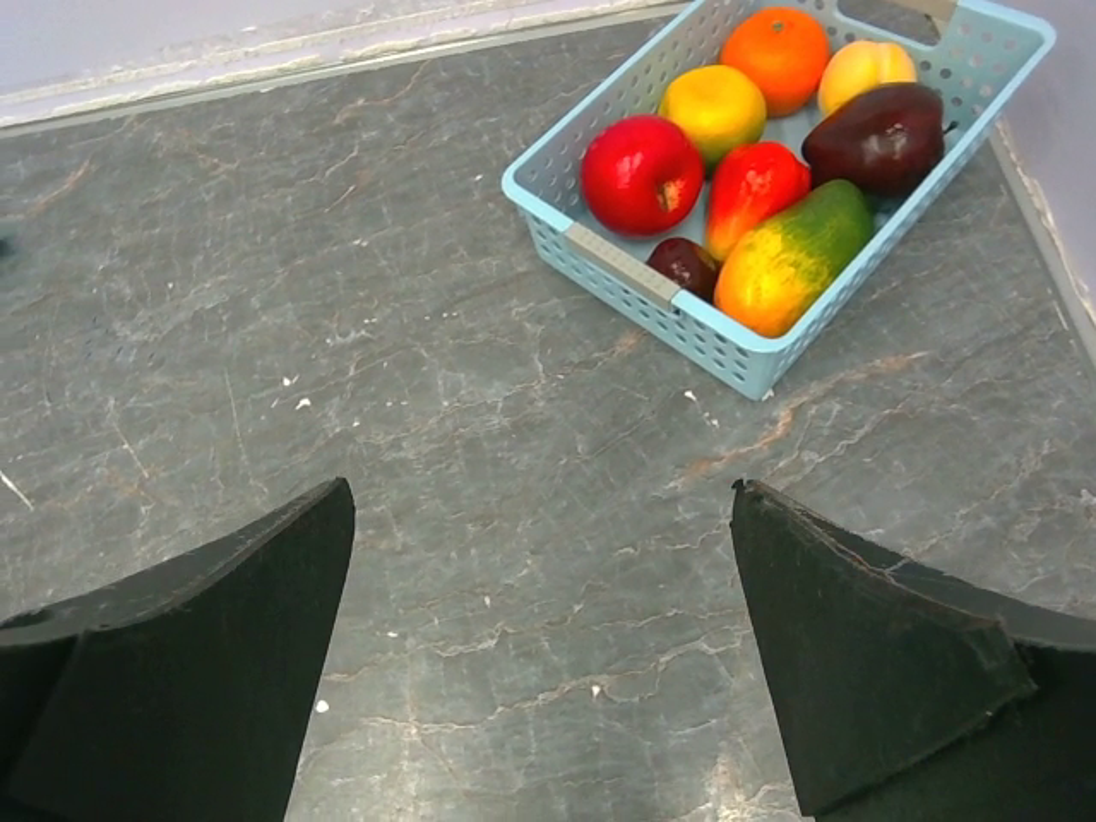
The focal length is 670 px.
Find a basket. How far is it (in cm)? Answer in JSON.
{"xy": [990, 47], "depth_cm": 42.5}
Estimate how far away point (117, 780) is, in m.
0.070
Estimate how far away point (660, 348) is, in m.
0.444
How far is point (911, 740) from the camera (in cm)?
7.6
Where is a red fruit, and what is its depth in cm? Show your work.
Pixel: (641, 166)
Endpoints: (587, 203), (696, 149)
Size in pixels = √((696 − 587)² + (203 − 149)²) = 122 px
Real size ≈ 7.7 cm
Depth = focal length × real size / size in pixels = 670 × 7.7 / 122 = 42.3 cm
